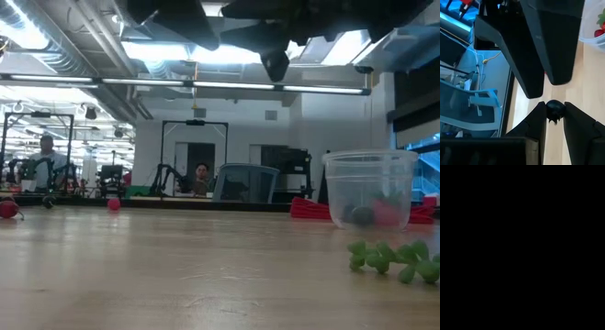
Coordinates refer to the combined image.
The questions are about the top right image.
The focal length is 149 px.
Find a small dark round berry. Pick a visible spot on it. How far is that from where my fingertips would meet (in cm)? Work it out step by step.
Where the fingertips would meet: pixel (555, 109), depth ~ 11.0 cm
Small dark round berry: pixel (554, 110), depth ~ 9.8 cm
Ahead = object depth - fingertip depth = 9.8 - 11.0 = -1.2 cm
Right of the fingertips ~ -0.2 cm
Down from the fingertips ~ -0.2 cm
Straight-line distance = sqrt(ahead**2 + right**2 + down**2) = sqrt((-1.2)**2 + (-0.2)**2 + (-0.2)**2) = 1.2 cm
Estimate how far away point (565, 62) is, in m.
0.08
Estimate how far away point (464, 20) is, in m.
4.10
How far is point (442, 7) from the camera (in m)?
3.79
